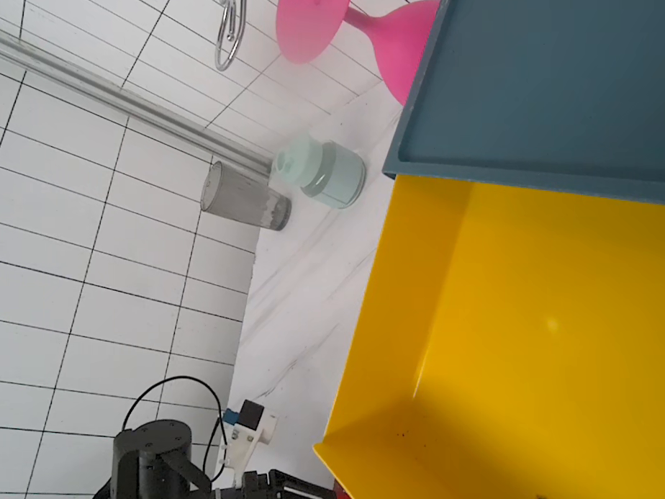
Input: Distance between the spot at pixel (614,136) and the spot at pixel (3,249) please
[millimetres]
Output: Estimated: 882 mm.
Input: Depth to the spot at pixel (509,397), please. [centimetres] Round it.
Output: The camera is 25 cm from the spot at pixel (509,397).
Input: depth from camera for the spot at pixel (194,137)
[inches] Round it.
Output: Around 39 in.
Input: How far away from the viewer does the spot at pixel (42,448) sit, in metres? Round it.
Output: Maybe 0.78 m.
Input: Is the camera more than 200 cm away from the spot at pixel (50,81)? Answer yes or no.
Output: no
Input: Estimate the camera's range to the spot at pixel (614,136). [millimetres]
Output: That's 159 mm.
